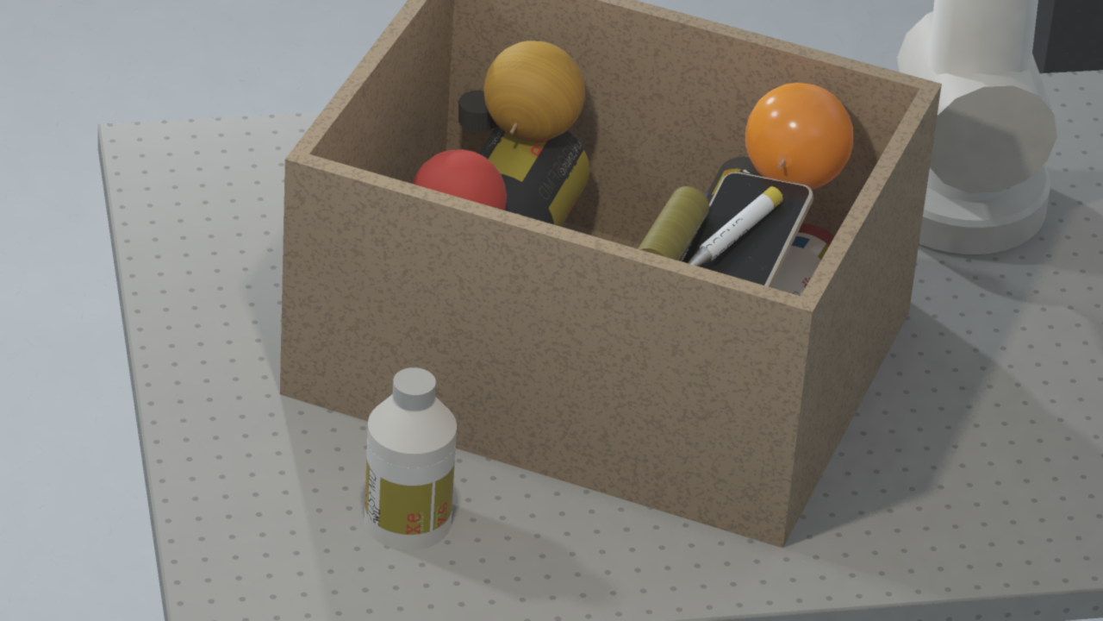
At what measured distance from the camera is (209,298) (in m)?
3.189

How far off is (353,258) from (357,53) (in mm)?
1745

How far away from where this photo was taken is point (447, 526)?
9.809 feet

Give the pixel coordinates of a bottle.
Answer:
(410, 465)

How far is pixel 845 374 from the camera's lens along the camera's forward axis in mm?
3047

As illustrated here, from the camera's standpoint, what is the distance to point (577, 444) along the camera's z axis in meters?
3.021

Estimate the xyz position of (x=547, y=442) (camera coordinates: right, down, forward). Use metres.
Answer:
(-0.003, 0.096, 3.030)

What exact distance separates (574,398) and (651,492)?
0.093 m

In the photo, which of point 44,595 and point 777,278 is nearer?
point 777,278

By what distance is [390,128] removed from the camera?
123.54 inches

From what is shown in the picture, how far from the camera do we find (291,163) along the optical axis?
296.7 cm

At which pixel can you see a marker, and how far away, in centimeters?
(737, 227), 303.3 centimeters

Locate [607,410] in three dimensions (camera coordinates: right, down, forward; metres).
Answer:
(0.040, 0.072, 2.990)

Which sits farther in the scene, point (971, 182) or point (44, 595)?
point (44, 595)

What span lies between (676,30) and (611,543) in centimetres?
40.8

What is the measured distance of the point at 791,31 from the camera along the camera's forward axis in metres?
4.807

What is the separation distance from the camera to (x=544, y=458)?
304.1cm

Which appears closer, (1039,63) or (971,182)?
(971,182)

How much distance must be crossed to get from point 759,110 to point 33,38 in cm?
180.5
